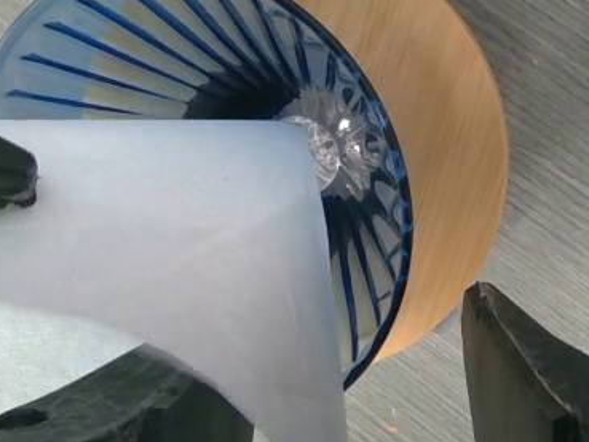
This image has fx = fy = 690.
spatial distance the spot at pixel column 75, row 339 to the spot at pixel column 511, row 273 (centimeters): 18.0
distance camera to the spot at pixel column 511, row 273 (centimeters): 26.3
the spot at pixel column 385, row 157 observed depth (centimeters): 12.3
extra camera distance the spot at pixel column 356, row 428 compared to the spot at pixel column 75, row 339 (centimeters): 17.1
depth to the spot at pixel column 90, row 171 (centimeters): 13.3
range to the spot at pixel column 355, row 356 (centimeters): 13.5
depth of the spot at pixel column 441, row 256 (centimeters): 17.2
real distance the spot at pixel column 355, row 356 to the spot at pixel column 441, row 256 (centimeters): 4.8
